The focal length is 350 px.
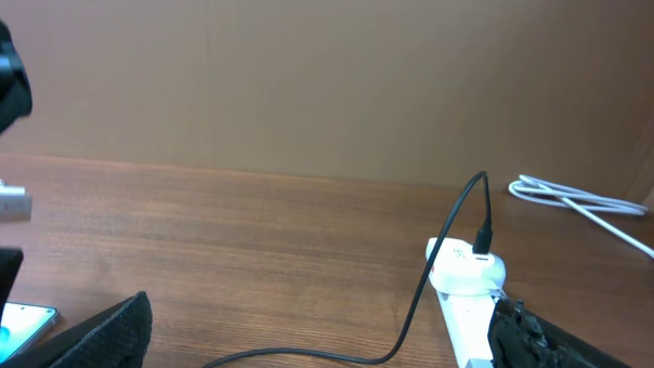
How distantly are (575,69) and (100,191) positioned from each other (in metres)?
0.78

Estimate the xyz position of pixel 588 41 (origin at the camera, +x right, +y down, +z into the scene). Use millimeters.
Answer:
(409, -223, 552)

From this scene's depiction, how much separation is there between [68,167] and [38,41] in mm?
211

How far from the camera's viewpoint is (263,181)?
0.62m

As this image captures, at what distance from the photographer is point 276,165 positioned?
651 millimetres

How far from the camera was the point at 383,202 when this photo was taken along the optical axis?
0.58 m

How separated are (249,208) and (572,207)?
54.0 cm

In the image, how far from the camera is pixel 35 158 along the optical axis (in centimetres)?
63.7

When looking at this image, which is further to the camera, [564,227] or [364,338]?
[564,227]

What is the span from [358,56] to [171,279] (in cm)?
42.5

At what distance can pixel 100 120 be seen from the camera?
622 mm

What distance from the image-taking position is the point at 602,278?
438mm

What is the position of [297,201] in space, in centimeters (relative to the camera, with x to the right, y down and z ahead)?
(-4.7, 2.8, 55.8)

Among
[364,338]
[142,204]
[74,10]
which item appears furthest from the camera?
[74,10]

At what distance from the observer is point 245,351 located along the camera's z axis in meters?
0.30

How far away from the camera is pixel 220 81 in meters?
0.59

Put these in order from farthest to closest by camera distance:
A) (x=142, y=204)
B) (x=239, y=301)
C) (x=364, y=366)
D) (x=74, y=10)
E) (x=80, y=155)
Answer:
1. (x=80, y=155)
2. (x=74, y=10)
3. (x=142, y=204)
4. (x=239, y=301)
5. (x=364, y=366)

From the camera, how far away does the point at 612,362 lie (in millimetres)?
63

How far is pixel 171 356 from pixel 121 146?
1.583ft

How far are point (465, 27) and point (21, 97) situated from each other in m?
0.56

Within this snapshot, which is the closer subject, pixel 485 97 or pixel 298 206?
pixel 298 206

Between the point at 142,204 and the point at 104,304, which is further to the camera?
the point at 142,204

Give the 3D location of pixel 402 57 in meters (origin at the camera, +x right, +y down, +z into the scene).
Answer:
(0.121, -0.203, 0.568)
